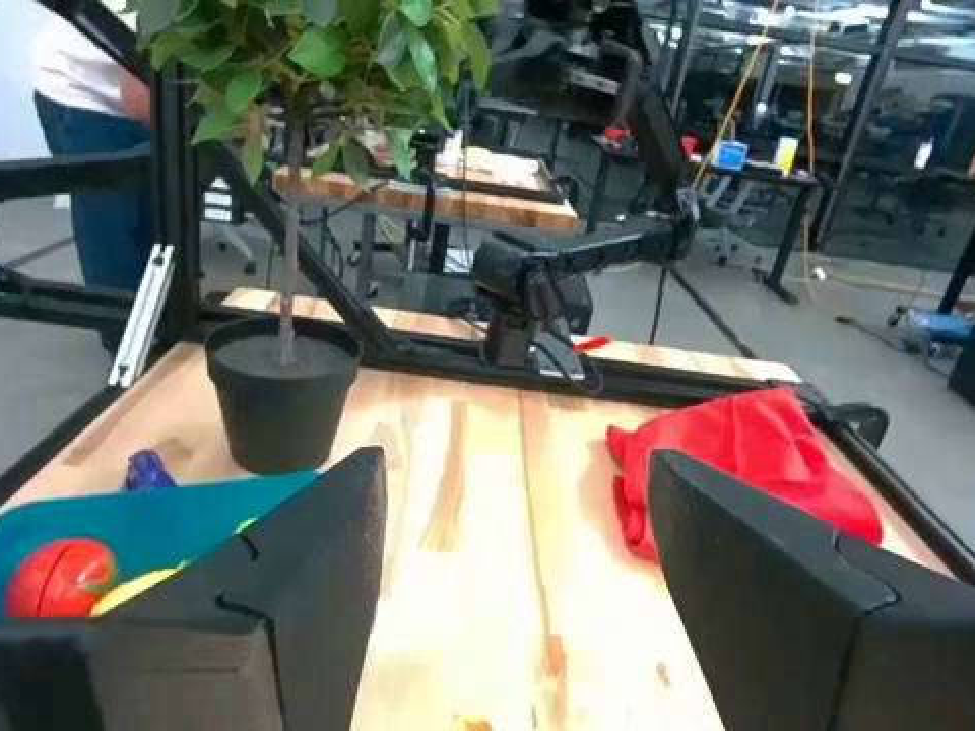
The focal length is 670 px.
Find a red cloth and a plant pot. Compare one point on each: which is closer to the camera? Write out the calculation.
Red cloth: at (748, 433), depth ≈ 61.9 cm
Plant pot: at (279, 399), depth ≈ 47.8 cm
Compare the depths: 47.8 < 61.9
Closer: plant pot
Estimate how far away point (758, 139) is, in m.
4.24
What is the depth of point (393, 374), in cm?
71.6
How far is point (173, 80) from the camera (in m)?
0.59
